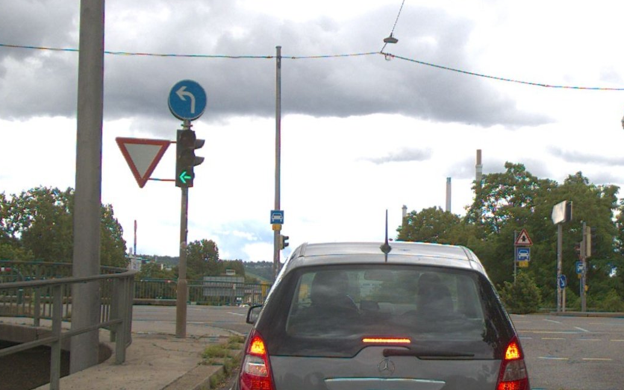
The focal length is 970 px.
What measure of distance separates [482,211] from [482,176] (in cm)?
309

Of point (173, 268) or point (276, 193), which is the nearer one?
point (173, 268)

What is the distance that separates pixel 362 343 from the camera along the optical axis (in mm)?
5079

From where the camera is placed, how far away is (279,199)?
46.6m

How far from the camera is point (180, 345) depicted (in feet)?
47.0

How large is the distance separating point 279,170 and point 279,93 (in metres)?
3.53

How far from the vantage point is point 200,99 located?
15.7 m

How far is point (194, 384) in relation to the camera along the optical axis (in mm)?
9883

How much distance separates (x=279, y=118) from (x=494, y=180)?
106 ft

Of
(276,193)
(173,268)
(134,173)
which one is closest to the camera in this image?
(134,173)

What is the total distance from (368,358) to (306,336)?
1.29 ft

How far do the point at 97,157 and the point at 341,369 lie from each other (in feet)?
24.4

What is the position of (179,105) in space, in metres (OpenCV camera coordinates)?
(-2.06, -1.34, 15.60)

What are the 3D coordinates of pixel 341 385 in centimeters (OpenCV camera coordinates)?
(15, 94, 501)

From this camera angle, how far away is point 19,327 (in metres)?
16.2

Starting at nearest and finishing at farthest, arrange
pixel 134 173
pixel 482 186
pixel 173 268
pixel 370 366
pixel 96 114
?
pixel 370 366
pixel 96 114
pixel 134 173
pixel 173 268
pixel 482 186

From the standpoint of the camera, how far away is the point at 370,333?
16.7 feet

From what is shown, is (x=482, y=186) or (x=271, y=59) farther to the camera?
(x=482, y=186)

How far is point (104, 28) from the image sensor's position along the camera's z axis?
39.3 ft

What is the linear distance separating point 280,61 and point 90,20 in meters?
35.5

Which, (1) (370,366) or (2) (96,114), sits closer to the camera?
(1) (370,366)

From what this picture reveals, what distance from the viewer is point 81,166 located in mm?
11734

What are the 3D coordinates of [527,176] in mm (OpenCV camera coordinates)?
(16702, -1374, 74509)
